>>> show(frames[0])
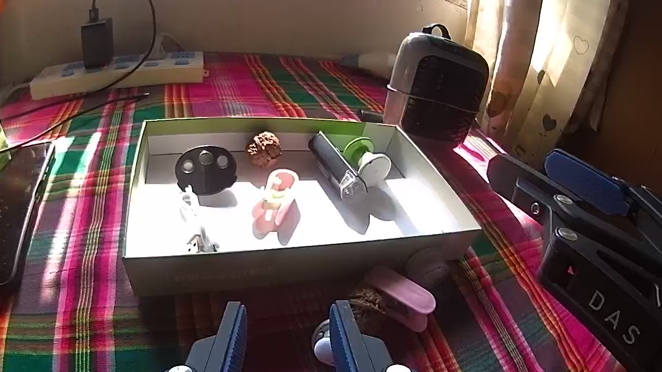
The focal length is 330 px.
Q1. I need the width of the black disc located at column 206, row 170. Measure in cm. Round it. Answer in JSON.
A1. {"result_cm": 5}

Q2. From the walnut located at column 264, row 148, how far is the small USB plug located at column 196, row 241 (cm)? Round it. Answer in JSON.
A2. {"result_cm": 10}

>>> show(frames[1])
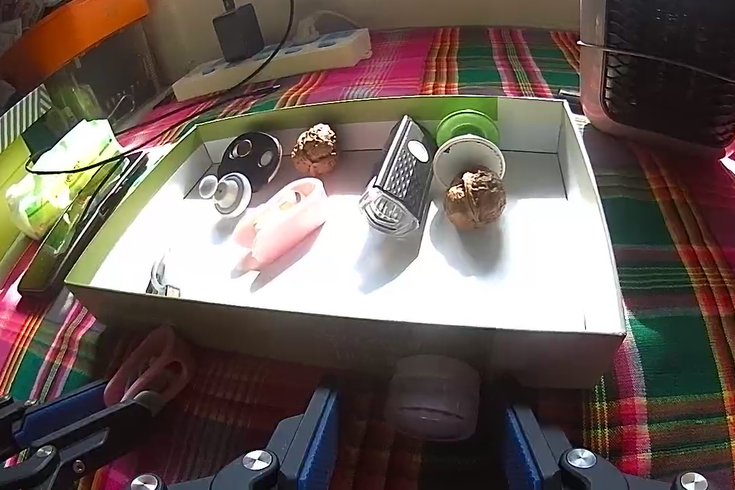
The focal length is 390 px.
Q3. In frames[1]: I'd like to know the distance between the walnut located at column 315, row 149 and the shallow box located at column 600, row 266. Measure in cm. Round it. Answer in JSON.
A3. {"result_cm": 15}

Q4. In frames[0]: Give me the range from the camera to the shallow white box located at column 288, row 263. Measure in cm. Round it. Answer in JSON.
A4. {"result_cm": 18}

